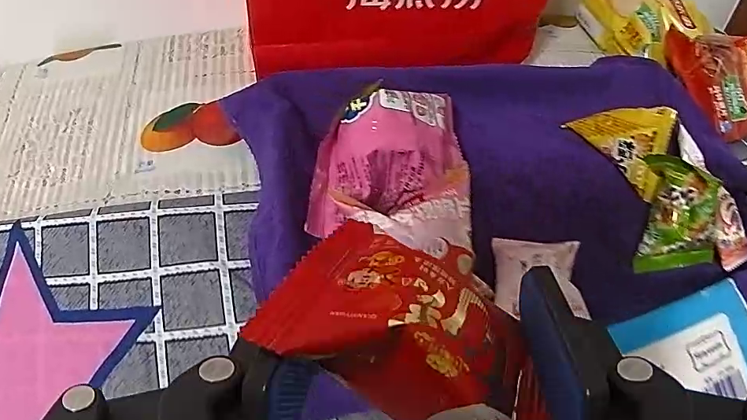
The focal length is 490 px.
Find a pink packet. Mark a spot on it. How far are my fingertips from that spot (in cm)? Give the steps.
Where the fingertips would meet: pixel (423, 280), depth ≈ 13.1 cm
Pink packet: pixel (393, 175), depth ≈ 25.7 cm
Forward = object depth − fingertip depth = 25.7 − 13.1 = 12.6 cm
Right of the fingertips ≈ -1.6 cm
Down from the fingertips ≈ -2.4 cm
Distance = √(forward² + right² + down²) = √(12.6² + (-1.6)² + (-2.4)²) = 12.9 cm
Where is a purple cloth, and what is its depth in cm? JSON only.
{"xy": [535, 151], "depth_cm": 35.0}
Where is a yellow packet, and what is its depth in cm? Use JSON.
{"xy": [626, 135], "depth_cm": 32.7}
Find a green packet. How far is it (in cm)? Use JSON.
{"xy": [677, 222], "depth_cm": 27.9}
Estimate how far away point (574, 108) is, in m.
0.379
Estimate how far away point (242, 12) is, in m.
0.397
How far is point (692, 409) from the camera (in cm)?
6.2
